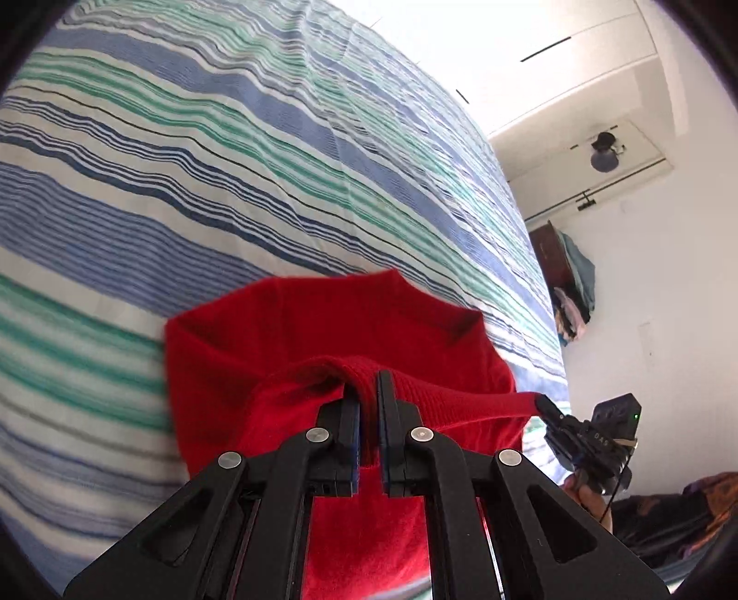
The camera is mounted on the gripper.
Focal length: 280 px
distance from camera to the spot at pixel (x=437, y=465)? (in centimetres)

6.4

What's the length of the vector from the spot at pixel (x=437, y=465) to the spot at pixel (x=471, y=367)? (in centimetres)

25.1

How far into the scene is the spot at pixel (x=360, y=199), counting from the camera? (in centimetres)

30.1

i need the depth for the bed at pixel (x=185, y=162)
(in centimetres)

16.9

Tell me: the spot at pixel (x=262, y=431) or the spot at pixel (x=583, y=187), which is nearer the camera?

spot at pixel (x=262, y=431)

